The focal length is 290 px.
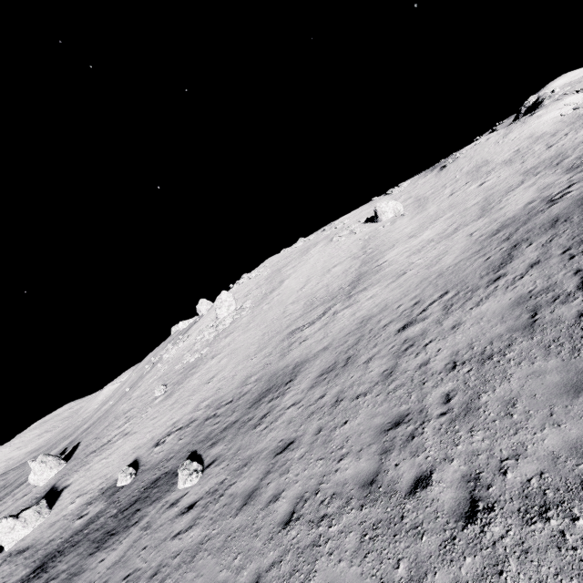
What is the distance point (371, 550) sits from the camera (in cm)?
514

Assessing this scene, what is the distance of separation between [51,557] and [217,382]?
11590 mm

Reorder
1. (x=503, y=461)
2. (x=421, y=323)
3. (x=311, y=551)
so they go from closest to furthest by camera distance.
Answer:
(x=503, y=461), (x=311, y=551), (x=421, y=323)

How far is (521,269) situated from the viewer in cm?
1080

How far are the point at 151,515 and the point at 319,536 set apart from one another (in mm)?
8565

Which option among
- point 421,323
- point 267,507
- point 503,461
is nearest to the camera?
point 503,461

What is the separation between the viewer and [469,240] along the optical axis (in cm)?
1702

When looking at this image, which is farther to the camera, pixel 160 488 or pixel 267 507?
pixel 160 488

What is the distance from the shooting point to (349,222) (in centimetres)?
4372

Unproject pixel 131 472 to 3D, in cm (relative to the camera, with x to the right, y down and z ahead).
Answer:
(-868, 982, 1583)

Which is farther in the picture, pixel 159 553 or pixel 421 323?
pixel 421 323

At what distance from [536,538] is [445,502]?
53.1 inches

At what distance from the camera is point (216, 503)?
930 cm

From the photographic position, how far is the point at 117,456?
20656 millimetres

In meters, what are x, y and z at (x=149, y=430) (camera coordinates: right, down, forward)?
(-10.55, 10.34, 21.70)

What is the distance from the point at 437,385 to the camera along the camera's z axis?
793cm

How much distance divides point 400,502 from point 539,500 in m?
2.26

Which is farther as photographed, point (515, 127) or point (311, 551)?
point (515, 127)

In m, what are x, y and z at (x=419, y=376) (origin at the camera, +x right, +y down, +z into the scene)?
(3.85, 2.56, 8.77)

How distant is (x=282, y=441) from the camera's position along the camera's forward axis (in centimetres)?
1019

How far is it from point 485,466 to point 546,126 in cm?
4178

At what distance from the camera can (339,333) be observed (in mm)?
16453

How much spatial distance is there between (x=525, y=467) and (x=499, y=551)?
1.42 metres
